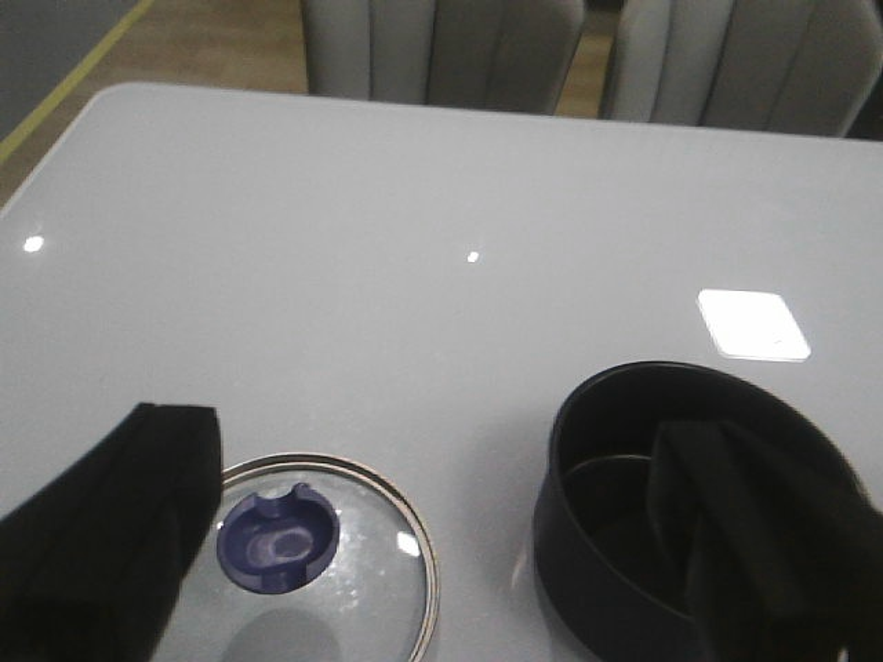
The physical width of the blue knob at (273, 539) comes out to 60 millimeters.
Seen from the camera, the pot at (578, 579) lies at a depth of 345 millimeters.
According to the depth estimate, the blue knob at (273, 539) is 352 millimeters from the camera.
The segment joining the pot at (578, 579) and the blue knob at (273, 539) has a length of 157 millimeters.
